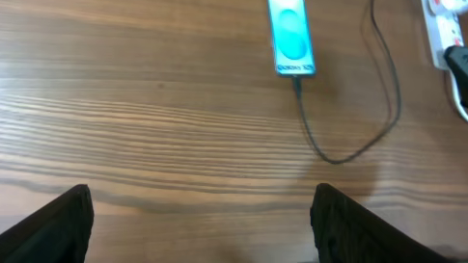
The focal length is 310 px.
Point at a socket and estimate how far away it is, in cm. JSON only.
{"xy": [441, 23], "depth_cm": 60.1}
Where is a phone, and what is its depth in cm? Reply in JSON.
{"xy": [293, 55], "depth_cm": 52.7}
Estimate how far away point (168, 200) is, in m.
0.431
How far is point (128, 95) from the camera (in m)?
0.451
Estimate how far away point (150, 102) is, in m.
0.456
